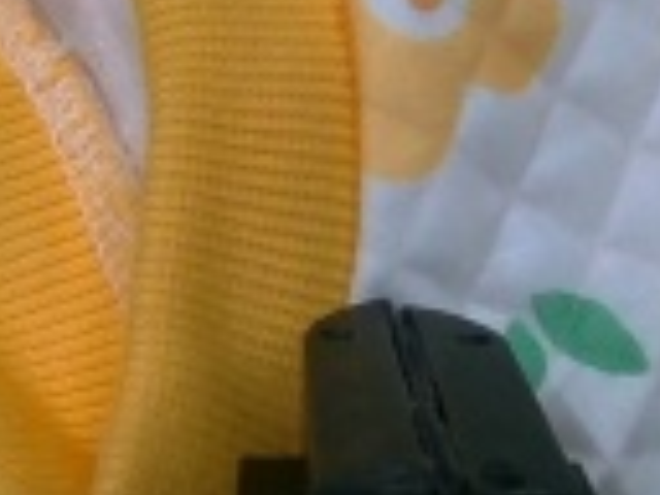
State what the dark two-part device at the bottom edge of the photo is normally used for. It is normally used for gripping and picking things up.
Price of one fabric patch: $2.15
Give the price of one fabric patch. $2.15
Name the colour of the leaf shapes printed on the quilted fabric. The leaf shapes are green.
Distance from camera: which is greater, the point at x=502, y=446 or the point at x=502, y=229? I'd go with the point at x=502, y=229.
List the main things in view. Ribbed fabric, quilted printed fabric, gripper jaws
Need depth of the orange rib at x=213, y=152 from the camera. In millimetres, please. 95 millimeters, roughly.
